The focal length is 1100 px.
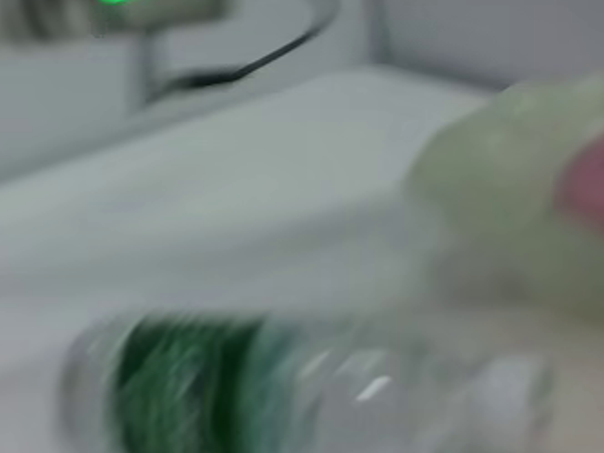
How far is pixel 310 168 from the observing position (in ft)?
2.43

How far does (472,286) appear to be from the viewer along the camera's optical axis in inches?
20.99

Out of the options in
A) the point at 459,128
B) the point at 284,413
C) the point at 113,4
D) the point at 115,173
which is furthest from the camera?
the point at 115,173

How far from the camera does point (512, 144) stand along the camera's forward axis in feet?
1.91

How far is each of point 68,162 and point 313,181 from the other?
0.25 meters

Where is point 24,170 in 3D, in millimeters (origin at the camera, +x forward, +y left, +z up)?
(866, 221, 45)

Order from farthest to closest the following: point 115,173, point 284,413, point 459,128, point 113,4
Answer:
point 115,173, point 459,128, point 113,4, point 284,413

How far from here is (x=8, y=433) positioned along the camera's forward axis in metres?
0.49

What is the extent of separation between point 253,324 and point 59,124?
1.673ft

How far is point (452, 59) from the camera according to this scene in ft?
2.85

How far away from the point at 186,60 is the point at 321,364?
1.824 feet

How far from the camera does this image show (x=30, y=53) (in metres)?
0.84

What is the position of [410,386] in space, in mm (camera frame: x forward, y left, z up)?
(382, -36, -54)

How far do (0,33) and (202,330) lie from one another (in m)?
0.16

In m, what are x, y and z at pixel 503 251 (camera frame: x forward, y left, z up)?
(0.480, -0.085, -0.010)

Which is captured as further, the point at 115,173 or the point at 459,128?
the point at 115,173

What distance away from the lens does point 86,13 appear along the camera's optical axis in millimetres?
448

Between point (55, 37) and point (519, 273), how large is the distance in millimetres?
224

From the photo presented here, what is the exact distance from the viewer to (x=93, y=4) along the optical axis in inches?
17.51

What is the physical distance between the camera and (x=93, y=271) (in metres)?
0.64

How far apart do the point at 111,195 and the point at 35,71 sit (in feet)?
0.49

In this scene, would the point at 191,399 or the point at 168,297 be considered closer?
the point at 191,399

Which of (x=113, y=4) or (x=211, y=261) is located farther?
(x=211, y=261)
